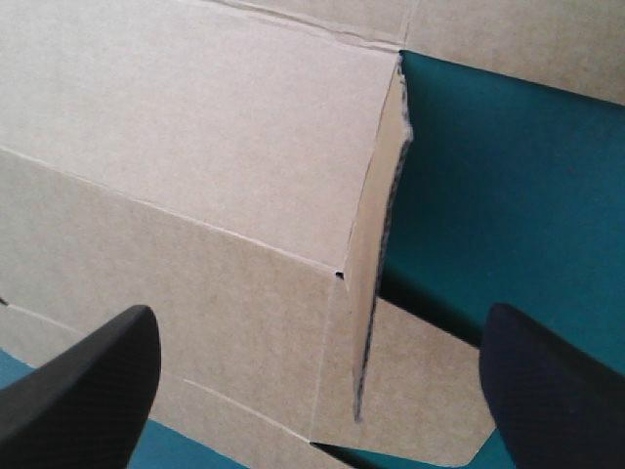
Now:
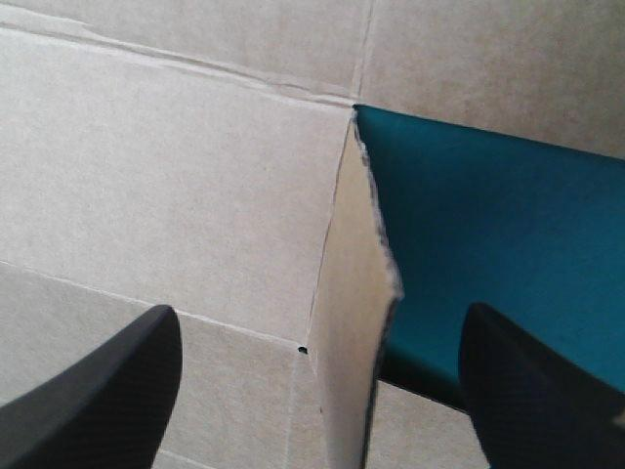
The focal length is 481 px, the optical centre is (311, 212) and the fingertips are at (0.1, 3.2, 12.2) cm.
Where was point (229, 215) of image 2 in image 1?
[288, 148]
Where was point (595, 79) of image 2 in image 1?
[604, 30]
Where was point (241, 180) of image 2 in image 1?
[300, 117]
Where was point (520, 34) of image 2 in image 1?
out of view
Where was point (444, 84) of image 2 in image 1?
[476, 33]
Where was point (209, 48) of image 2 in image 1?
[286, 1]
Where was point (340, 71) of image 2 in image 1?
[390, 20]
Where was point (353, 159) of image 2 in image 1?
[393, 90]
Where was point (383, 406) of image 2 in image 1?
[407, 340]
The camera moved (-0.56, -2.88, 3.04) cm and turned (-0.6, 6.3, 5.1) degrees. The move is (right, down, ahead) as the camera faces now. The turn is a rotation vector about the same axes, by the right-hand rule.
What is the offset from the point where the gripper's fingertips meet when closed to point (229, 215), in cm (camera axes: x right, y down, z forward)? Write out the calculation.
In image 1: (288, 148)
Lens distortion: small
Corrected for the turn = (288, 148) rotated by (0.6, -6.3, -5.1) degrees = (229, 147)
Disparity in y = 147 - 215 = -68 px
Pixels from centre = 147 - 212 = -65 px
Depth = (focal length * move down - pixels from centre * move ahead) / disparity = (481 * (-2.88) - (-65) * 3.04) / (-68) = (-1385.28 - (-197.6)) / (-68) = -1187.68 / (-68) = 17.5 cm
Right of the camera = (x - centre x) * depth / focal length = (229 - 311) * 17.5 / 481 = -3.0 cm
Down from the camera = (y - centre y) * depth / focal length = (215 - 212) * 17.5 / 481 = 0.1 cm
Offset = (right, down, depth) - fingertips = (-3.0, 0.1, 17.5) - (0.1, 3.2, 12.2) = (-3.1, -3.1, 5.3) cm
Between the fingers? no
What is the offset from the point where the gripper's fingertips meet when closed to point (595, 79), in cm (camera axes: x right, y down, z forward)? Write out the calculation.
In image 1: (604, 30)
Lens distortion: small
Corrected for the turn = (604, 30) rotated by (0.6, -6.3, -5.1) degrees = (521, 13)
Disparity in x = 521 - 595 = -74 px
Pixels from centre = 521 - 311 = 210 px
Depth = (focal length * move right - pixels from centre * move ahead) / disparity = (481 * (-0.56) - 210 * 3.04) / (-74) = (-269.36 - 638.4) / (-74) = -907.76 / (-74) = 12.3 cm
Right of the camera = (x - centre x) * depth / focal length = (595 - 311) * 12.3 / 481 = 7.3 cm
Down from the camera = (y - centre y) * depth / focal length = (79 - 212) * 12.3 / 481 = -3.4 cm
Offset = (right, down, depth) - fingertips = (7.3, -3.4, 12.3) - (0.1, 3.2, 12.2) = (7.2, -6.6, 0.1) cm
Between the fingers? no
